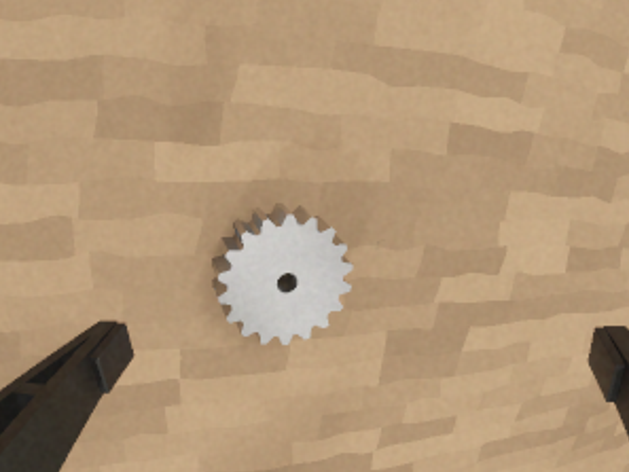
**Question:** depth of the gear at (274, 257)
Measure in cm.
**Answer:** 14.3 cm.

**Question:** Looking at this photo, would you say point (208, 286) is nearer to the camera than point (344, 424)? True or false?
**Answer:** True.

**Question:** How far off is point (500, 56) from whoever took this picture? Measure in cm.
**Answer:** 15.7 cm.

**Question:** Depth-wise, which is further back, point (229, 437) or point (45, 157)?
**Answer:** Point (229, 437).

**Question:** What's nearer the camera in this picture, point (303, 418) or point (109, 288)?
**Answer:** Point (109, 288).

**Question:** Please compute the straight-line distance between point (229, 437) and the gear at (274, 257). Measure in cm.
**Answer:** 6.7 cm.

**Question:** dist point (344, 424) to point (109, 288)? Measure in cm.
**Answer:** 9.2 cm.

